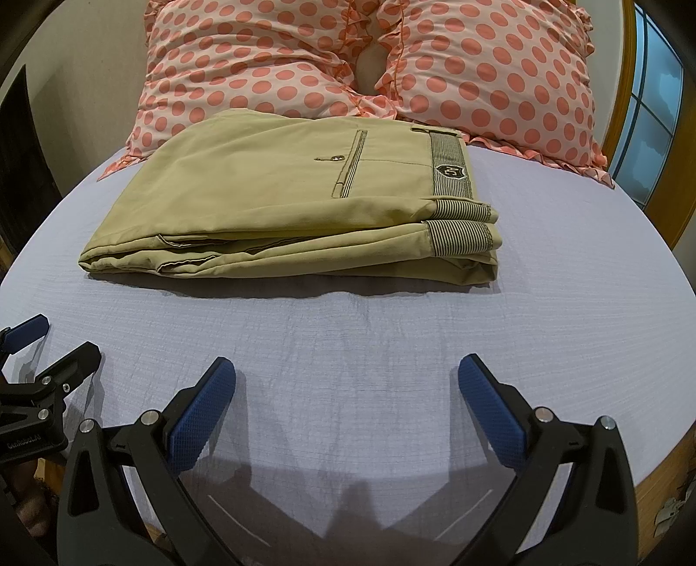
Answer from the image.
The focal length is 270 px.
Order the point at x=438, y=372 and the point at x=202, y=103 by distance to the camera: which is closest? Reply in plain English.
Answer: The point at x=438, y=372 sits closer.
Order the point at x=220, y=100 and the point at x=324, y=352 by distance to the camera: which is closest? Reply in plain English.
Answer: The point at x=324, y=352 sits closer.
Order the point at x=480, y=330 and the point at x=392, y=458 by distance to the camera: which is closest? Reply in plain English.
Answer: The point at x=392, y=458 sits closer.
